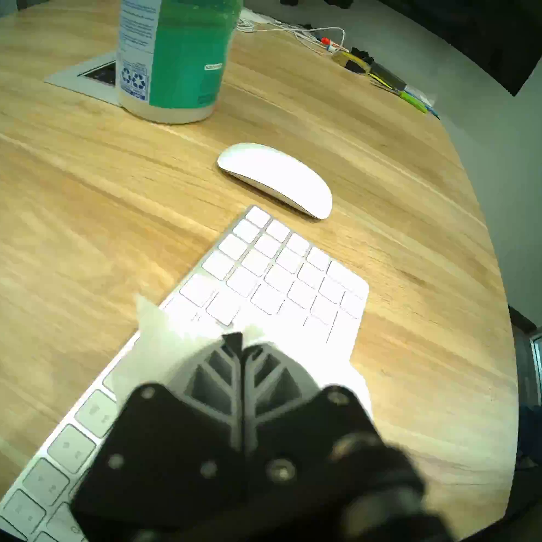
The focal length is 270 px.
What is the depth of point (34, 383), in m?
0.113
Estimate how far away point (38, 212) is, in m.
0.162
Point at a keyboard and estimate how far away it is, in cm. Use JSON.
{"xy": [277, 279], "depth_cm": 17.9}
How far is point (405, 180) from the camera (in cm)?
34.1
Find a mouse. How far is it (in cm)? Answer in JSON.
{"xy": [273, 177], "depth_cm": 22.4}
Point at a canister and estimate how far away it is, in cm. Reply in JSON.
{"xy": [175, 61], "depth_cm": 20.1}
